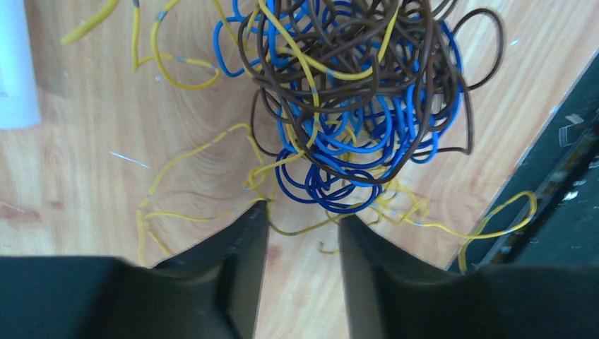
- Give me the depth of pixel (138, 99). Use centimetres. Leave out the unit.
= 16.1
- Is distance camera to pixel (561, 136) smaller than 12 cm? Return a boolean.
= false
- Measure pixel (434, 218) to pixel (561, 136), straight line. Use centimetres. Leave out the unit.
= 8.8
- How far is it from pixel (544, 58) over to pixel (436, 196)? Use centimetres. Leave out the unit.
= 8.6
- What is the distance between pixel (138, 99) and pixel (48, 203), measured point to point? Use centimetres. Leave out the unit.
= 10.2
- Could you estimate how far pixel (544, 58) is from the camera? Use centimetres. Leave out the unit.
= 14.3
